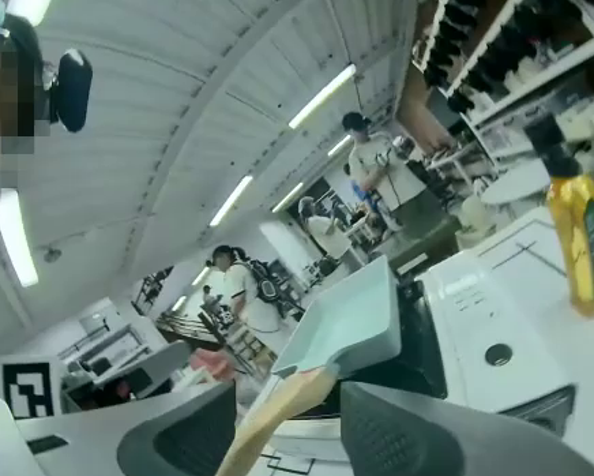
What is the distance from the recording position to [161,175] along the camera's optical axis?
2.39 metres

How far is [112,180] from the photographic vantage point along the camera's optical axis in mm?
1905

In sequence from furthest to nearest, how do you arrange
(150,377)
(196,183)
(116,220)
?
(196,183)
(116,220)
(150,377)

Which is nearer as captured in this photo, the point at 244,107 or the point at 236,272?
the point at 236,272

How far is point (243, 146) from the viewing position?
3500 millimetres

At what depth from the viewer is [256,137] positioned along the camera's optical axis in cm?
355.2

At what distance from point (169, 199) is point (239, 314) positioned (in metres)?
2.46

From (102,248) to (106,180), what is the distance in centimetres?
133.7

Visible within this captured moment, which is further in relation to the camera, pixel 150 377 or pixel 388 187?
pixel 388 187

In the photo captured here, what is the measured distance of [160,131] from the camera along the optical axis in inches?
78.30

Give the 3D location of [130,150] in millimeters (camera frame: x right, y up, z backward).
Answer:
(-1789, 1049, -1847)

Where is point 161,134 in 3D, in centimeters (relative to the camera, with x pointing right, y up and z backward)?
(-150.8, 125.6, -203.6)

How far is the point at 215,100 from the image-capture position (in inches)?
78.09

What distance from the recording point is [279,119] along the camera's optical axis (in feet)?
11.62

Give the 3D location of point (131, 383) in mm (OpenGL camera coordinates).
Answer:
(-159, -132, -128)

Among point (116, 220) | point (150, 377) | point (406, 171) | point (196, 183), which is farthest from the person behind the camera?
point (196, 183)

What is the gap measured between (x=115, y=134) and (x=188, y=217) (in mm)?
2564

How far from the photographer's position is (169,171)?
7.631 ft

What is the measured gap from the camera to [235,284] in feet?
5.88

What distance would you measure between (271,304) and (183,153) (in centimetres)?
207.5

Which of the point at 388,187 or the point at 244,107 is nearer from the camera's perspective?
the point at 388,187

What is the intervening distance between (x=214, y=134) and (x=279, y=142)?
5.468ft

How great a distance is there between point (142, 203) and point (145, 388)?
332.4cm
